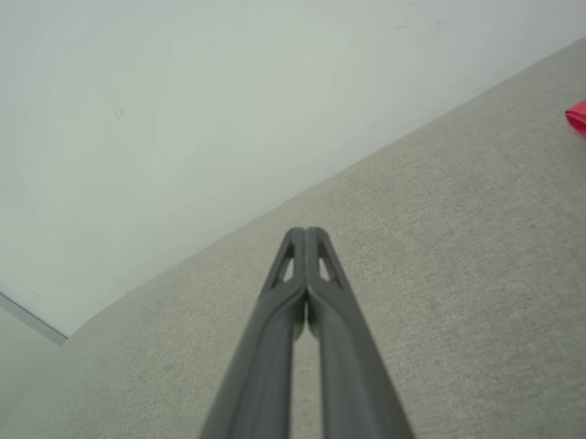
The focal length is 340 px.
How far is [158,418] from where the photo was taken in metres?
0.29

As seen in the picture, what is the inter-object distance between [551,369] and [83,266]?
982mm

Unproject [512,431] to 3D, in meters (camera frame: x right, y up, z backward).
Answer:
(0.099, -0.096, -0.148)

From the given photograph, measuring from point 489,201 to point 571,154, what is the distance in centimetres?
6.6

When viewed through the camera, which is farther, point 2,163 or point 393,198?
point 2,163

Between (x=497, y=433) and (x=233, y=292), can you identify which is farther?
(x=233, y=292)

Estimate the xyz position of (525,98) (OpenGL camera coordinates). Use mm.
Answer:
(232, 121, -329)

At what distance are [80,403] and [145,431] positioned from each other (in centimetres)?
16.9

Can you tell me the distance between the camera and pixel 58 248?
85.8 centimetres

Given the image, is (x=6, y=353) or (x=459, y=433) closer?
(x=459, y=433)

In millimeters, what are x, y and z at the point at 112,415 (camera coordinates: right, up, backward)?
(-181, -197, -341)

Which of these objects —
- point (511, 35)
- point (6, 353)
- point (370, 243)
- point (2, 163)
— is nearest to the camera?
point (370, 243)

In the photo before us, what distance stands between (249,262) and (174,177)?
37.7 cm

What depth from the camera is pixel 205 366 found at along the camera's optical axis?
307mm

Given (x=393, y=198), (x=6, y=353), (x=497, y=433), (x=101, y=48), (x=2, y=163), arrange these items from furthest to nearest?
(x=6, y=353), (x=2, y=163), (x=101, y=48), (x=393, y=198), (x=497, y=433)

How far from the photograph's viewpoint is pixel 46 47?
595 millimetres

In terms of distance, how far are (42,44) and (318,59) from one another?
48.4cm

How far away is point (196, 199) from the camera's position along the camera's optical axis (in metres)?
0.73

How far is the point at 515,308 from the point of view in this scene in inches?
7.20

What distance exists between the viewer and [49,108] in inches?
25.78

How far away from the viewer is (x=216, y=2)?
527 millimetres

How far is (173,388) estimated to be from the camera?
31.1 cm

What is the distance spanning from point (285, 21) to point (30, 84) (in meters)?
0.49
